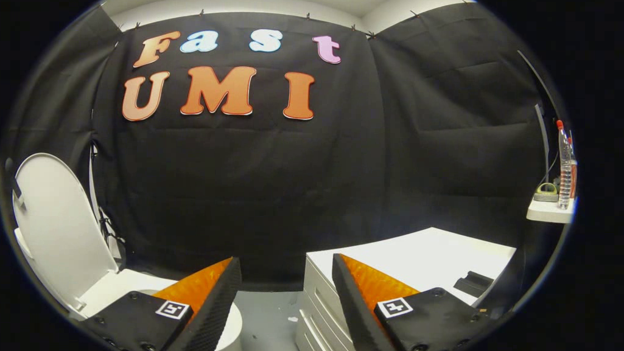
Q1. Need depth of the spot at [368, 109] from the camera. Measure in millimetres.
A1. 1142

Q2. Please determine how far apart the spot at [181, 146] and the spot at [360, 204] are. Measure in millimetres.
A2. 1101

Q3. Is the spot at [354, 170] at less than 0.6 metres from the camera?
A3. nope

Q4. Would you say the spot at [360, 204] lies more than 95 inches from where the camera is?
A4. nope

